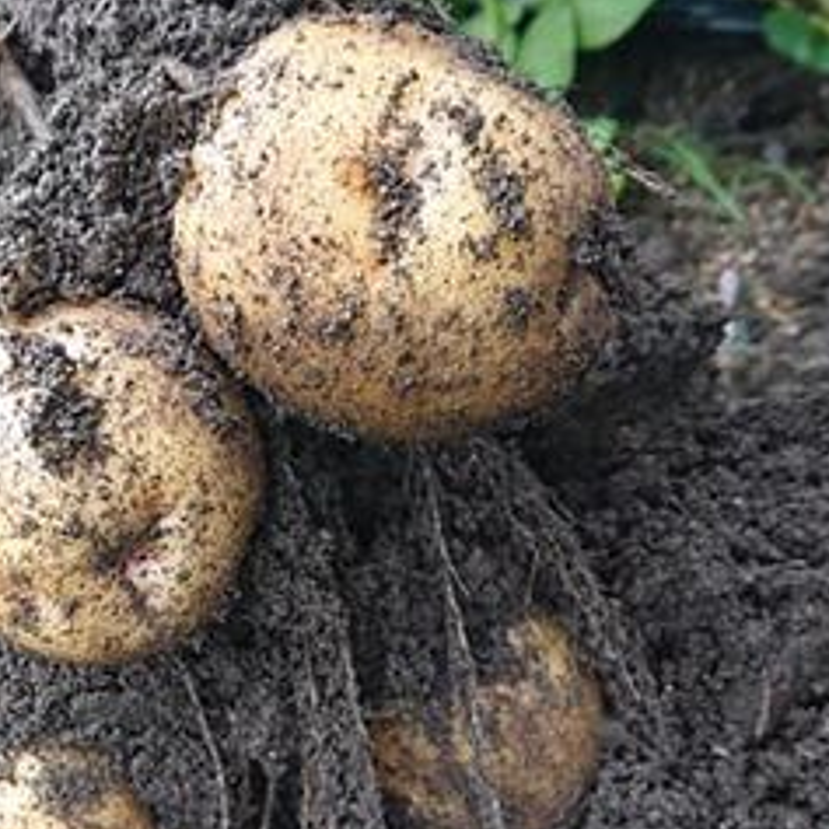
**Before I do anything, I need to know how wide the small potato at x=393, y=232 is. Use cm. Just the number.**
7.8

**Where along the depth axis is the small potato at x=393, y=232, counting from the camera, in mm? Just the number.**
541

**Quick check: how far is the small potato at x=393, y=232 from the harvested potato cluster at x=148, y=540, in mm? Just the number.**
72

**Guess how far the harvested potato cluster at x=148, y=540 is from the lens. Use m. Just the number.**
0.564

